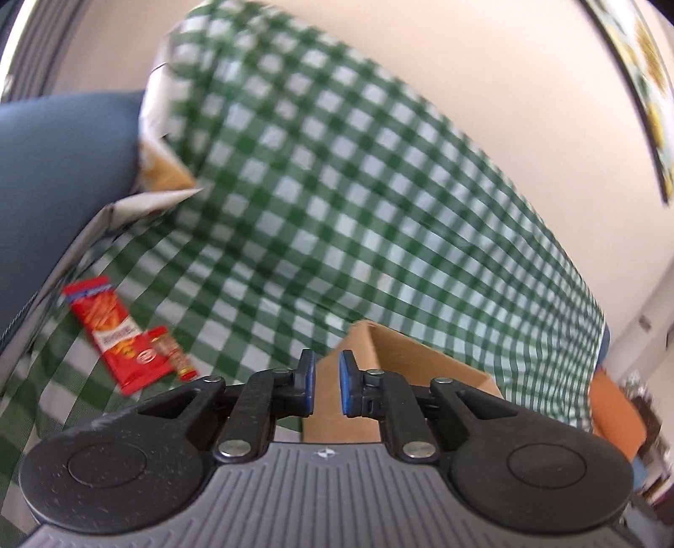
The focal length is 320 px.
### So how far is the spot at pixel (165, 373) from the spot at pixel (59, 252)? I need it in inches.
About 6.6 inches

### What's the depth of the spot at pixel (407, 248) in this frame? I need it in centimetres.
About 58.8 centimetres

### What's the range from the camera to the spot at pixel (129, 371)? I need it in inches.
About 10.0 inches

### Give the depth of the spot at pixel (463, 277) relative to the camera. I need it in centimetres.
About 64.1 centimetres

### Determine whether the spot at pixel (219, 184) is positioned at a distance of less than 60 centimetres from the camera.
Yes

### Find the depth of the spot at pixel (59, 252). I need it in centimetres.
About 22.4 centimetres

